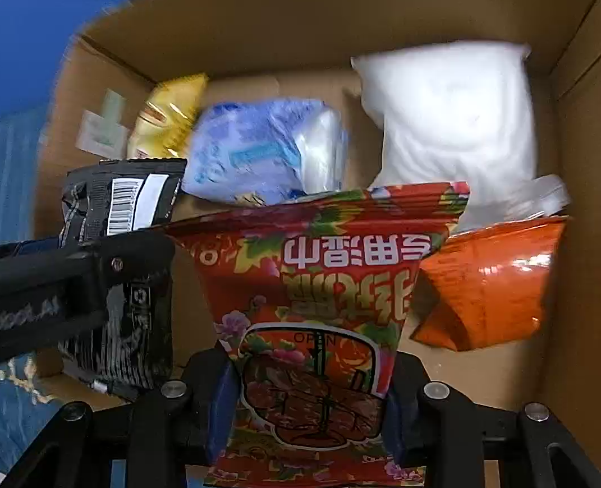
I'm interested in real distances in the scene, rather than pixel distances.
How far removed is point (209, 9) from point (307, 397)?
0.719ft

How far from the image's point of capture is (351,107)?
0.239 m

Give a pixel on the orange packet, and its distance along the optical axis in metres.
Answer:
(485,286), 0.161 metres

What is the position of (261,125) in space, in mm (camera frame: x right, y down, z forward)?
(-26, -77, 217)

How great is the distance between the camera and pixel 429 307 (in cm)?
21.6

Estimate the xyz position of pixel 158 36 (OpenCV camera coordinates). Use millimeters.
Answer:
(-105, -151, 205)

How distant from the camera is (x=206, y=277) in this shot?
0.085 meters

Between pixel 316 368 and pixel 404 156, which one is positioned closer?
pixel 316 368

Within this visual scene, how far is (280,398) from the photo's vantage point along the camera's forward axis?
0.091 metres

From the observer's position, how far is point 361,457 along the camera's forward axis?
9.2cm

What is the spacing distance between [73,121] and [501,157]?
11.66 inches

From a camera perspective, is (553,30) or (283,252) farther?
(553,30)

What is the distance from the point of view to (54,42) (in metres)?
0.496

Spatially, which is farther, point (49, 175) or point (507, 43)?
point (49, 175)

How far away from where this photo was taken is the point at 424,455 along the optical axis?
64mm

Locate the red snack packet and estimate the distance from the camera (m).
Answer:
(315, 319), 0.082 m

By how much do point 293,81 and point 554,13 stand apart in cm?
19.5

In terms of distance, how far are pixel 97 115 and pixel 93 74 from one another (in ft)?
0.116

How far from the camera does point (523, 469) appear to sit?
0.164ft
